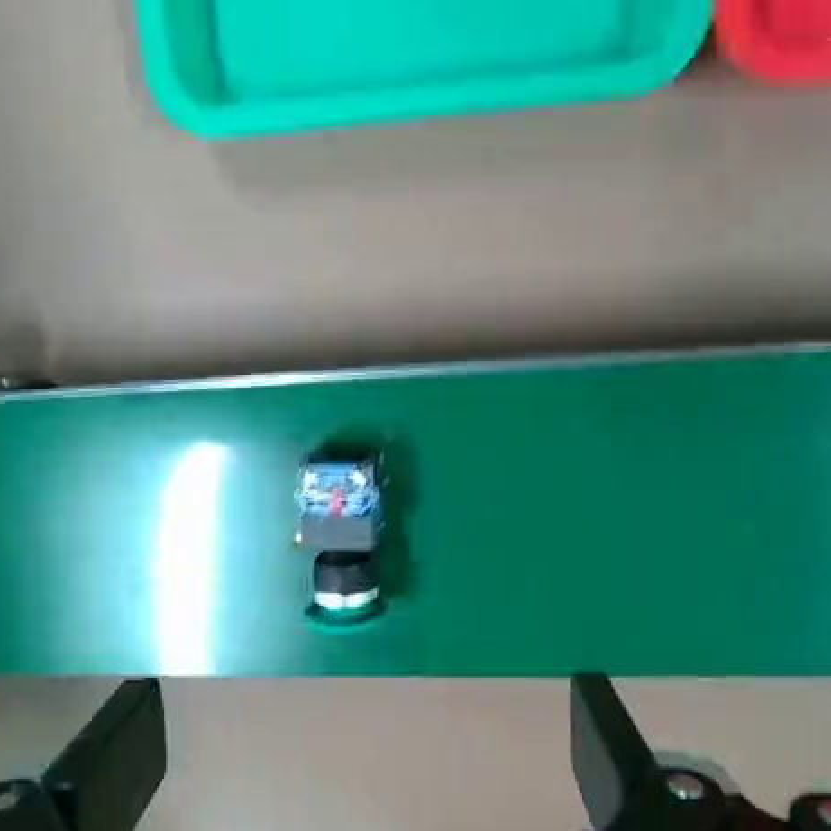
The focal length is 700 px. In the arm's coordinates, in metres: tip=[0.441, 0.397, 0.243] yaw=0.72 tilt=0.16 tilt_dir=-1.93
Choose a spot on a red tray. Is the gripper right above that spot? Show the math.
Red tray: pixel (783, 40)
Going straight down, the gripper lands at: (446, 484)
Offset right in the image ≈ 0.151 m
Offset up in the image ≈ 0.200 m
Image right, in the arm's axes = (cos(yaw), sin(yaw)) = (cos(0.72), sin(0.72)) = (0.752, 0.659)
Image up, in the arm's axes = (-sin(yaw), cos(yaw)) = (-0.659, 0.752)
Move = offset right · image right + offset up · image up = 0.151 · (0.752, 0.659) + 0.200 · (-0.659, 0.752) = (-0.018, 0.250) m
Goal = tip + move = (0.441, 0.397) + (-0.018, 0.250) = (0.423, 0.647) m
Length of the move = √((-0.018)² + 0.250²) = 0.251 m
Lined up (within 0.02 m)? 0.251 ≥ 0.02, so no
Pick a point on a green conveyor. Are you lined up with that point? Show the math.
Green conveyor: pixel (767, 512)
Going straight down, the gripper lands at: (446, 484)
Offset right in the image ≈ 0.141 m
Offset up in the image ≈ -0.009 m
Image right, in the arm's axes = (cos(yaw), sin(yaw)) = (cos(0.72), sin(0.72)) = (0.752, 0.659)
Image up, in the arm's axes = (-sin(yaw), cos(yaw)) = (-0.659, 0.752)
Move = offset right · image right + offset up · image up = 0.141 · (0.752, 0.659) + (-0.009) · (-0.659, 0.752) = (0.112, 0.086) m
Goal = tip + move = (0.441, 0.397) + (0.112, 0.086) = (0.553, 0.483) m
Length of the move = √(0.112² + 0.086²) = 0.141 m
Lined up (within 0.02 m)? 0.141 ≥ 0.02, so no
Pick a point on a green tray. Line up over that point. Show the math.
Green tray: pixel (235, 67)
Going straight down, the gripper lands at: (446, 484)
Offset right in the image ≈ -0.116 m
Offset up in the image ≈ 0.203 m
Image right, in the arm's axes = (cos(yaw), sin(yaw)) = (cos(0.72), sin(0.72)) = (0.752, 0.659)
Image up, in the arm's axes = (-sin(yaw), cos(yaw)) = (-0.659, 0.752)
Move = offset right · image right + offset up · image up = -0.116 · (0.752, 0.659) + 0.203 · (-0.659, 0.752) = (-0.221, 0.076) m
Goal = tip + move = (0.441, 0.397) + (-0.221, 0.076) = (0.220, 0.473) m
Length of the move = √((-0.221)² + 0.076²) = 0.234 m
Already lined up (within 0.02 m)? 0.234 ≥ 0.02, so no
